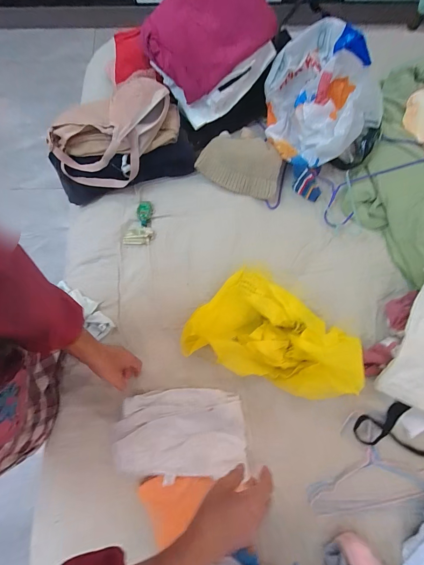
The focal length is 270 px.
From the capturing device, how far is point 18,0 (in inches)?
59.32

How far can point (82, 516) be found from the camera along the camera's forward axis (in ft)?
1.719

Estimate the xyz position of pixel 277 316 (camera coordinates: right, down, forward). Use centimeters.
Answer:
(12.7, 6.7, 51.6)

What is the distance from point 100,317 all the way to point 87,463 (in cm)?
29.3

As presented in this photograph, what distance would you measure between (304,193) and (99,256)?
0.533 meters

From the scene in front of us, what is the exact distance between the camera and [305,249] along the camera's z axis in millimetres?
660

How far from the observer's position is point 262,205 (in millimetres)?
674

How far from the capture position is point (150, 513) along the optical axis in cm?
51.1

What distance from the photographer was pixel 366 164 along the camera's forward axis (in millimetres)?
675

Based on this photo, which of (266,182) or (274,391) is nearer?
(274,391)

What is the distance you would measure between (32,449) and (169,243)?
508mm

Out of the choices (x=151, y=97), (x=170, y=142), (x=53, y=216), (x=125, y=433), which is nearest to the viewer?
(x=125, y=433)

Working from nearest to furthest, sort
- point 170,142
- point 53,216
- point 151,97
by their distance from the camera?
point 151,97 < point 170,142 < point 53,216

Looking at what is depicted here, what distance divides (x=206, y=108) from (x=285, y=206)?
0.988 feet

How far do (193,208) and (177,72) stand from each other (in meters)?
0.302

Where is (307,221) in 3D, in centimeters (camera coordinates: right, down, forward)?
(24.0, -15.3, 67.2)

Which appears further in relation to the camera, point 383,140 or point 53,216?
point 53,216

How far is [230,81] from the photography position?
2.004 feet

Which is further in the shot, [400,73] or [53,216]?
[53,216]

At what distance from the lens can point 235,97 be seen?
647 mm

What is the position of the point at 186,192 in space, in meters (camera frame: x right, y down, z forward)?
(-0.064, -0.226, 0.674)

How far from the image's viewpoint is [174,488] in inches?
20.45

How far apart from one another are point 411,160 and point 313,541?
0.848m
